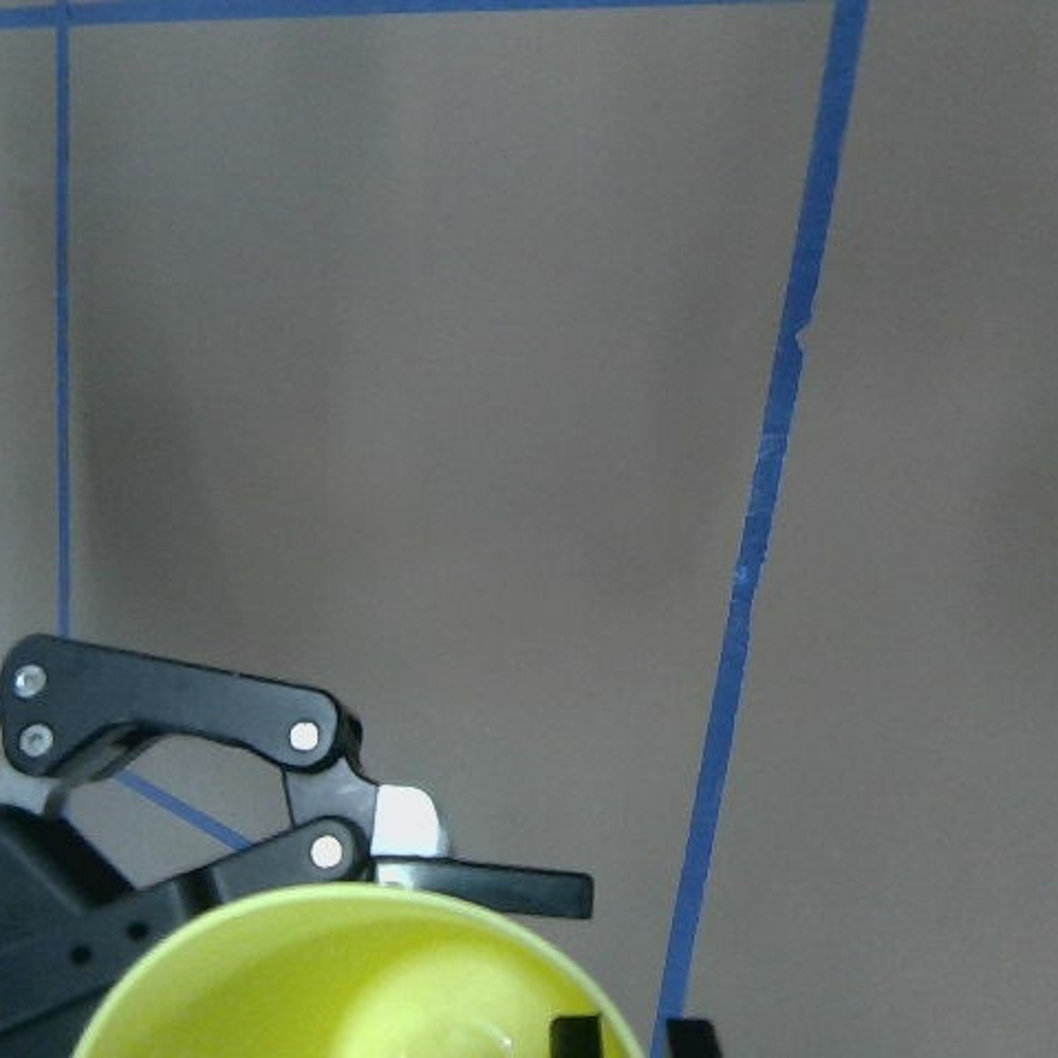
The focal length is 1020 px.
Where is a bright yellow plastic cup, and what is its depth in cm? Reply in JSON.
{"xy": [349, 968], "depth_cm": 17.9}
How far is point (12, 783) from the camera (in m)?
0.19
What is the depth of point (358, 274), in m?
0.42
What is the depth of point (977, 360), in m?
0.30
